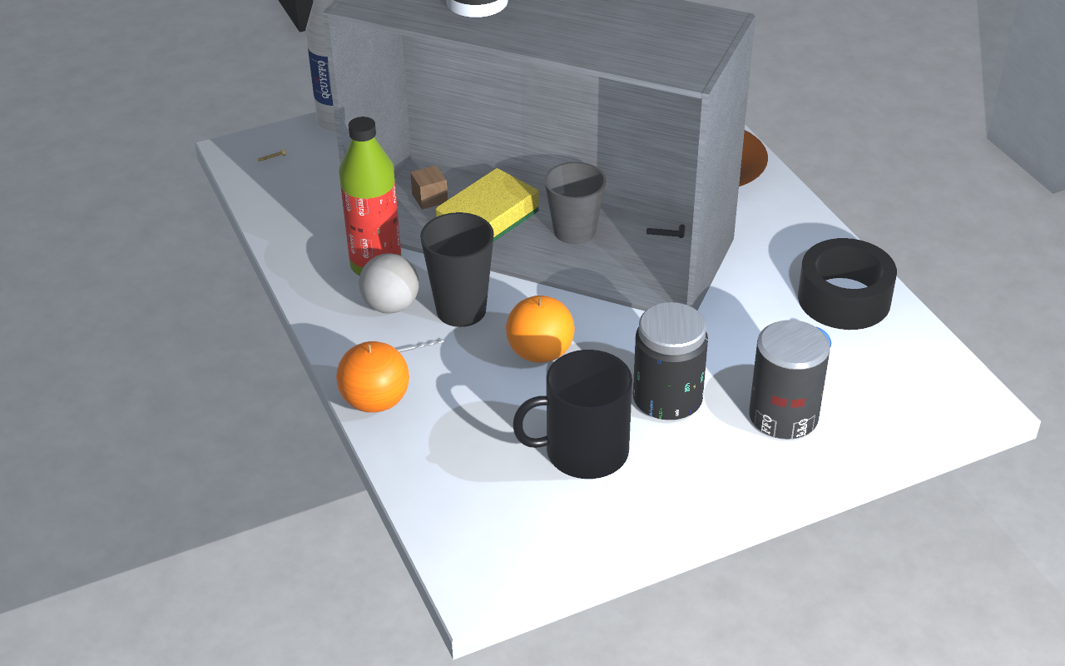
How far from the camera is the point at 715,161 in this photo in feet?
5.460

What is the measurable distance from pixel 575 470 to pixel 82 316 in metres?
1.828

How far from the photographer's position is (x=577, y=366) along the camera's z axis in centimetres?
159.4

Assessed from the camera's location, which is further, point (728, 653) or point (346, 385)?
point (728, 653)

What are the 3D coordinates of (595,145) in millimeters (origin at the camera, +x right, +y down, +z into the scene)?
(76, -228, 1869)

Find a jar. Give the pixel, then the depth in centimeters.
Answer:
(670, 361), 158.4 centimeters

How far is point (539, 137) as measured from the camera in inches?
74.61

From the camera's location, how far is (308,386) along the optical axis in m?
2.970

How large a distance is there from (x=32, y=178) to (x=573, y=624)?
1.734 meters

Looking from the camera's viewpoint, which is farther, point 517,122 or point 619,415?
point 517,122

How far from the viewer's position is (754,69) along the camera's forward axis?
378.6 cm

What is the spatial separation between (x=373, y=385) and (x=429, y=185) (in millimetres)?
372

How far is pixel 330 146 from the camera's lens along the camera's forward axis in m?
2.033

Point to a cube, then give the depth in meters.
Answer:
(428, 186), 1.899 meters

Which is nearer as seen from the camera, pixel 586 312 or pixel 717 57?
pixel 717 57

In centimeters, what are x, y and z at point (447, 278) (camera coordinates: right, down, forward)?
(-9.4, -6.0, 170.6)

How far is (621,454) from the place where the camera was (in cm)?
158.5

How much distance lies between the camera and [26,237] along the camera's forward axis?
3324 millimetres

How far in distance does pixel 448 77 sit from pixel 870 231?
5.390 ft
